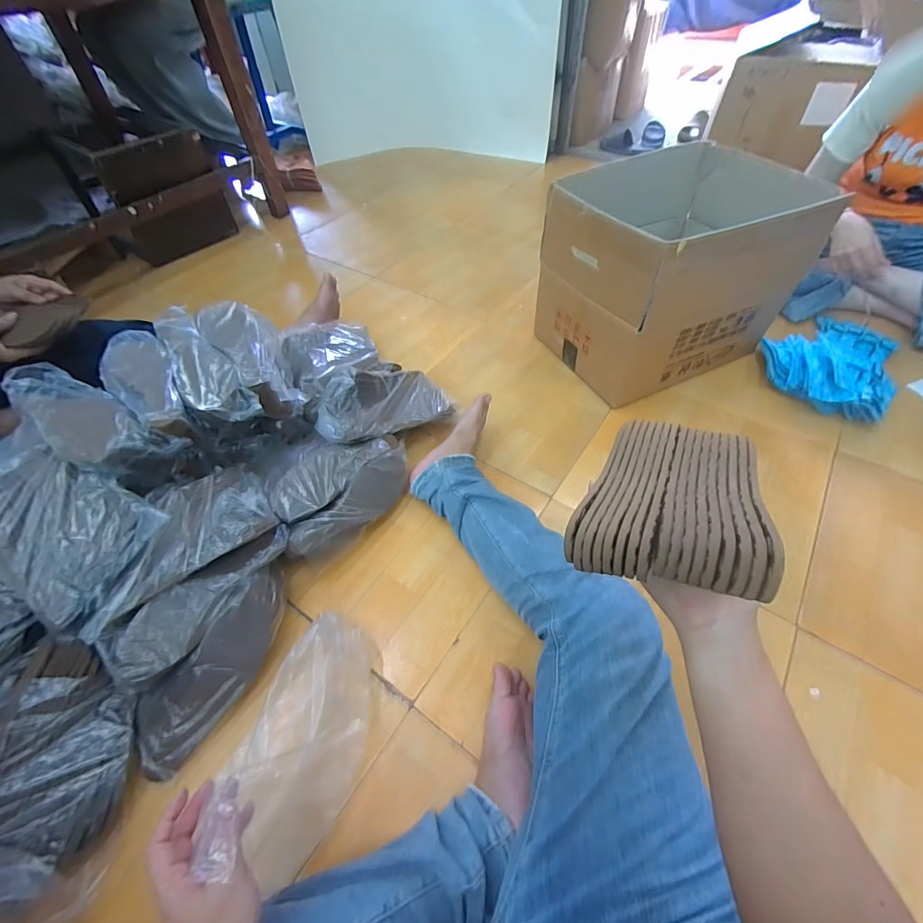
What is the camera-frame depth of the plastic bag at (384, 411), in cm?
80.9
